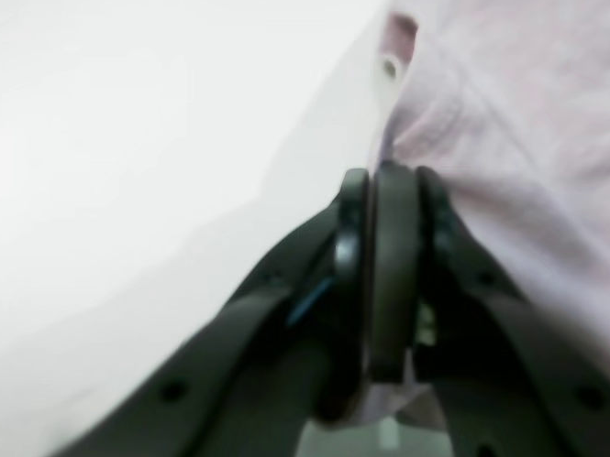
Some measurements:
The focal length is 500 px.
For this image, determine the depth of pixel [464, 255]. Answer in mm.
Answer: 88 mm
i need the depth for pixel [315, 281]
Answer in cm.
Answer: 9.0 cm
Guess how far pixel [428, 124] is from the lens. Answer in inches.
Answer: 5.5 in
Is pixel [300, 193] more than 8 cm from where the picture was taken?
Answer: yes
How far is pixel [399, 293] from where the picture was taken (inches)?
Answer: 3.6 in
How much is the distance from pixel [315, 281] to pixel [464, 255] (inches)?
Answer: 1.1 in
